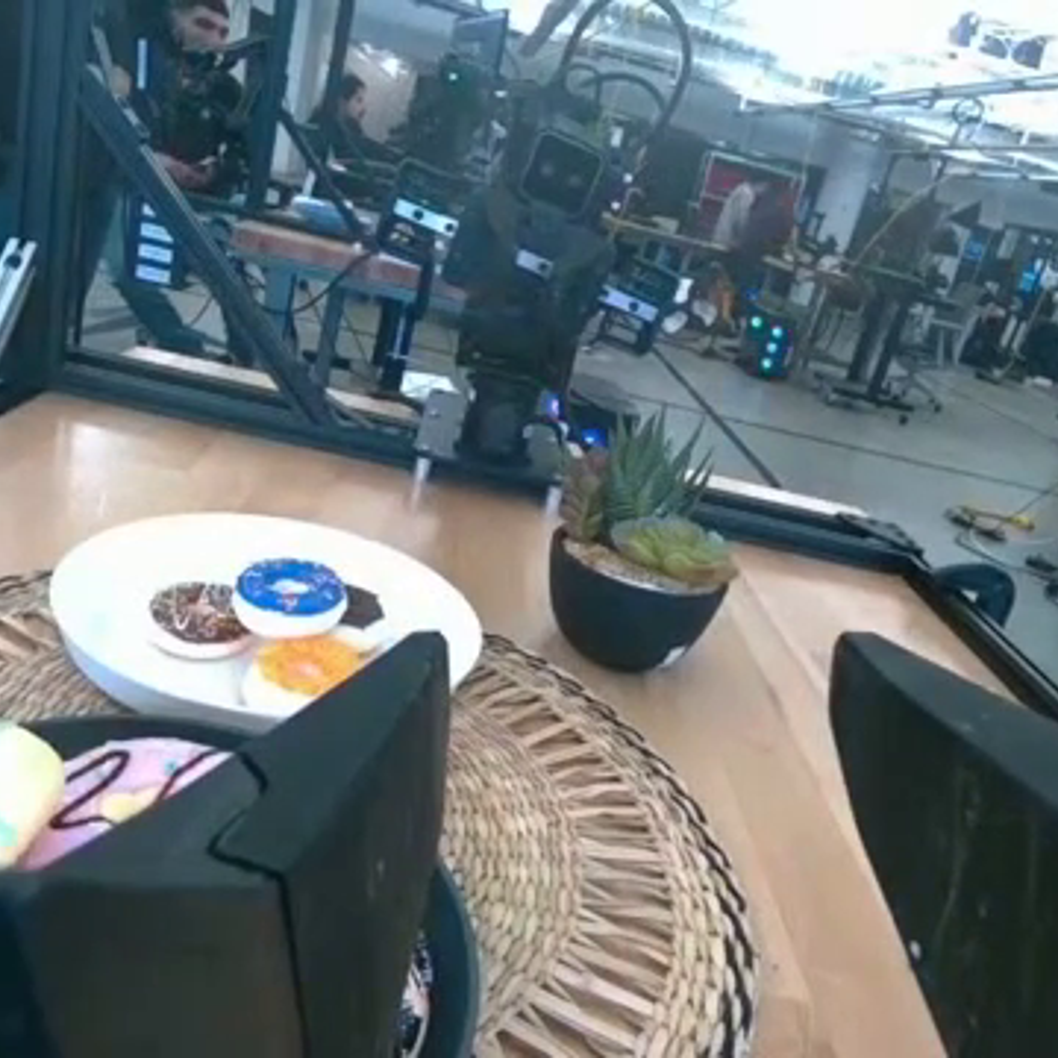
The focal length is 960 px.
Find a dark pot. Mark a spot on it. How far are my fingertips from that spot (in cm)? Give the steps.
Where the fingertips would meet: at (632, 688), depth ≈ 10.9 cm
Dark pot: at (630, 627), depth ≈ 51.1 cm
Forward = object depth - fingertip depth = 51.1 - 10.9 = 40.2 cm
Right of the fingertips ≈ 3.8 cm
Down from the fingertips ≈ 3.6 cm
Distance = sqrt(forward^2 + right^2 + down^2) = sqrt(40.2^2 + 3.8^2 + 3.6^2) = 40.5 cm
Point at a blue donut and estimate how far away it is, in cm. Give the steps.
Position in the image: (289, 586)
Edges: (236, 587), (342, 587)
Size in the image = 342 - 236 = 106 px
Actual size ≈ 4.6 cm
Distance = focal length * actual size / size in the image = 960 * 4.6 / 106 = 41.7 cm
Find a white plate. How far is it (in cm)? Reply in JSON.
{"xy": [160, 553], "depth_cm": 48.1}
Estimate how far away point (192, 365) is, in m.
0.811
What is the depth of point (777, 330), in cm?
507.9
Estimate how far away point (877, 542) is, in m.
0.832
